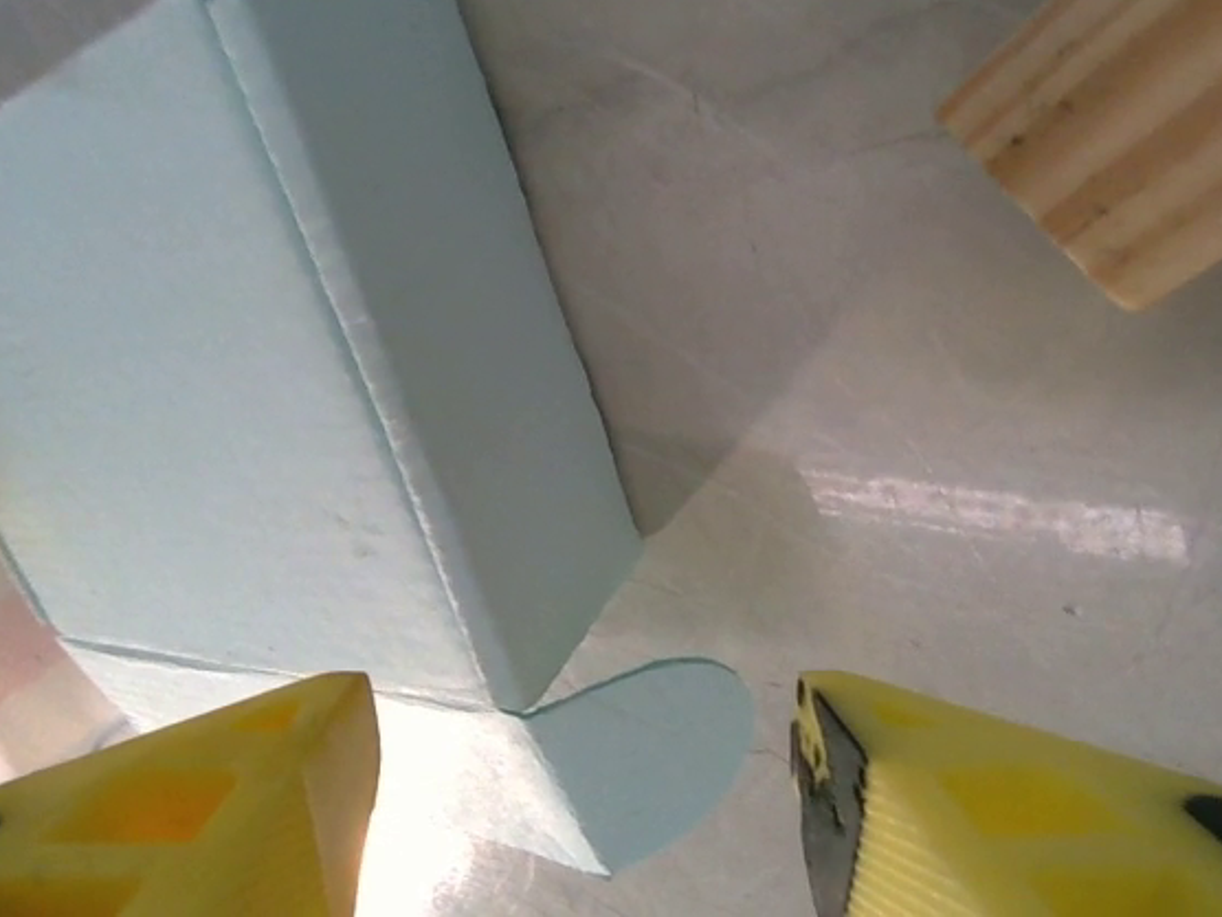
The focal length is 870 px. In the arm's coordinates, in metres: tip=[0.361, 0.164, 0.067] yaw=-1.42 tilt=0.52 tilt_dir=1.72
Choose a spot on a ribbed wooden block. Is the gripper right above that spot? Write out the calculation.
Ribbed wooden block: pixel (1128, 113)
Going straight down, the gripper lands at: (753, 478)
Offset right in the image ≈ 0.037 m
Offset up in the image ≈ 0.059 m
Image right, in the arm's axes = (cos(yaw), sin(yaw)) = (cos(-1.42), sin(-1.42)) = (0.150, -0.989)
Image up, in the arm's axes = (-sin(yaw), cos(yaw)) = (0.989, 0.150)
Move = offset right × image right + offset up × image up = 0.037 × (0.150, -0.989) + 0.059 × (0.989, 0.150) = (0.064, -0.028) m
New position = tip + move = (0.361, 0.164) + (0.064, -0.028) = (0.425, 0.136) m
Length of the move = √(0.064² + (-0.028)²) = 0.070 m
Lined up (within 0.02 m)? 0.070 ≥ 0.02, so no
